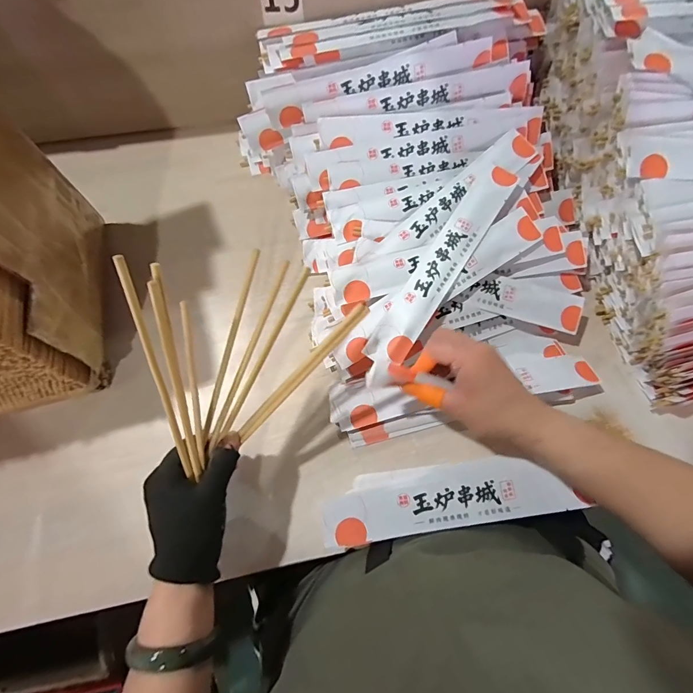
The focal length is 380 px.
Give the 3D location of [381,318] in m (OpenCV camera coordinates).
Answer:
(0.042, -0.033, 0.431)

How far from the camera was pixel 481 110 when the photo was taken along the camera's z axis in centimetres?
44.2

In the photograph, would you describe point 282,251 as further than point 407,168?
Yes

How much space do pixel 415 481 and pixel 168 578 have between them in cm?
23.3

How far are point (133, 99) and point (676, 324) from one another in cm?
73.1

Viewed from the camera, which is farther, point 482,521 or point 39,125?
point 39,125

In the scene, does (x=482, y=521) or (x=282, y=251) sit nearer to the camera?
(x=482, y=521)

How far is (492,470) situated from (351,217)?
0.334 metres

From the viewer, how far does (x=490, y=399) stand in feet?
1.082

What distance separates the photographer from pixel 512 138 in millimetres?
439

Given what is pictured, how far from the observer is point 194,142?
1.895ft

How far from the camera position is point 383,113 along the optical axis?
446 mm

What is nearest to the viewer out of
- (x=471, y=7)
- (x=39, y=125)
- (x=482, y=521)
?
(x=482, y=521)

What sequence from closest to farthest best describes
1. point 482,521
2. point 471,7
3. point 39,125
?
point 482,521
point 471,7
point 39,125

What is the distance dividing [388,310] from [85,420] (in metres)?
0.377

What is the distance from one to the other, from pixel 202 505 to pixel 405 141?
1.489 ft

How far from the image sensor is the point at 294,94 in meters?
0.439

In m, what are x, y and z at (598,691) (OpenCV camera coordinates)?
(0.131, 0.177, 0.193)

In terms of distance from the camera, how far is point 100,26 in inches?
17.86

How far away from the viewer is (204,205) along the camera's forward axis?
21.69 inches

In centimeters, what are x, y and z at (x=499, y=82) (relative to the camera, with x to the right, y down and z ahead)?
(18.8, -32.3, 43.7)

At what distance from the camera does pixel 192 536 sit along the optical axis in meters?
0.343

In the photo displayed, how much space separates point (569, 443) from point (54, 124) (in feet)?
2.452
